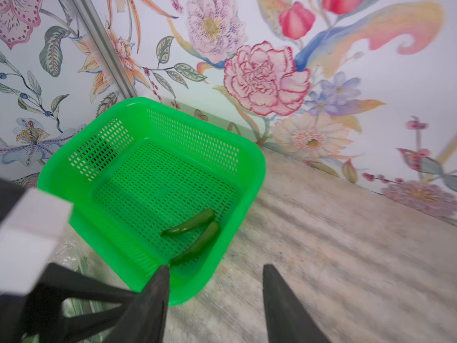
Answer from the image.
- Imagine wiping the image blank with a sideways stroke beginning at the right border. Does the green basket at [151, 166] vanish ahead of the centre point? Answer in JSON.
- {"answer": "no"}
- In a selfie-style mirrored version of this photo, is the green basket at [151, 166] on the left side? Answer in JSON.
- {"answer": "no"}
